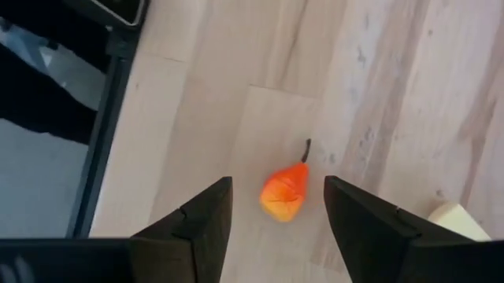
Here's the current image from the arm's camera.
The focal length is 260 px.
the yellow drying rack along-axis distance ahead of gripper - No yellow drying rack in this image.
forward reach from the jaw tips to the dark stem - 5.5 centimetres.
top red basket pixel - No top red basket in this image.
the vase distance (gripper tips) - Vase not found.
